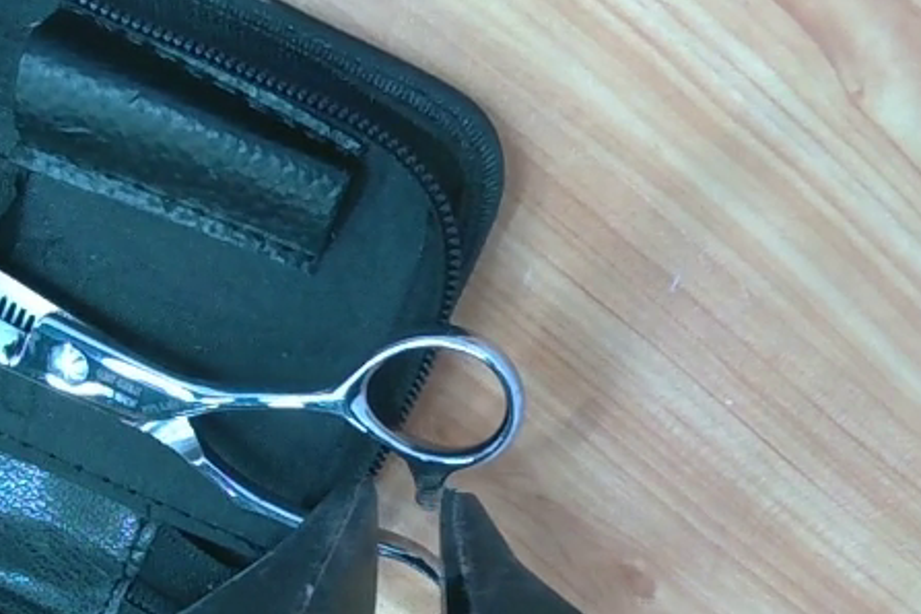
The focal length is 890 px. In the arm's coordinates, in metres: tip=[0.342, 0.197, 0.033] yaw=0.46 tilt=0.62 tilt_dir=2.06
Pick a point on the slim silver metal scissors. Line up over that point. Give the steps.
Slim silver metal scissors: pixel (258, 400)
Going straight down, the gripper lands at: (410, 474)
Gap right in the picture ≈ -0.025 m
Gap up in the picture ≈ 0.017 m
Picture right, in the arm's axes = (cos(yaw), sin(yaw)) = (cos(0.46), sin(0.46)) = (0.896, 0.444)
Picture up, in the arm's axes = (-sin(yaw), cos(yaw)) = (-0.444, 0.896)
Move = gap right × picture right + gap up × picture up = -0.025 × (0.896, 0.444) + 0.017 × (-0.444, 0.896) = (-0.030, 0.004) m
Target = tip + move = (0.342, 0.197) + (-0.030, 0.004) = (0.312, 0.201) m
Length of the move = √((-0.030)² + 0.004²) = 0.030 m
Lined up already (within 0.02 m)? 0.030 ≥ 0.02, so no
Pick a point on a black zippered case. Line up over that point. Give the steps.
Black zippered case: pixel (452, 128)
Going straight down, the gripper lands at: (410, 474)
Gap right in the picture ≈ 0.008 m
Gap up in the picture ≈ 0.061 m
Picture right, in the arm's axes = (cos(yaw), sin(yaw)) = (cos(0.46), sin(0.46)) = (0.896, 0.444)
Picture up, in the arm's axes = (-sin(yaw), cos(yaw)) = (-0.444, 0.896)
Move = gap right × picture right + gap up × picture up = 0.008 × (0.896, 0.444) + 0.061 × (-0.444, 0.896) = (-0.020, 0.058) m
Target = tip + move = (0.342, 0.197) + (-0.020, 0.058) = (0.322, 0.255) m
Length of the move = √((-0.020)² + 0.058²) = 0.061 m
Lined up already (within 0.02 m)? 0.061 ≥ 0.02, so no
